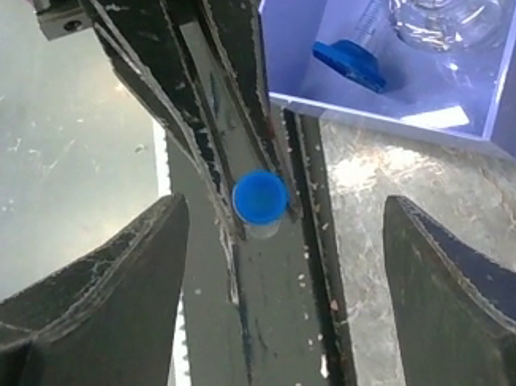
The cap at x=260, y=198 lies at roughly 15.1 centimetres from the camera.
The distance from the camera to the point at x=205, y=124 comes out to 16.7 centimetres.
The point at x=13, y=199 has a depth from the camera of 62.8 centimetres.
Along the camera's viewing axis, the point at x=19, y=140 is 63.9 centimetres out.
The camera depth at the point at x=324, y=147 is 43.1 centimetres.
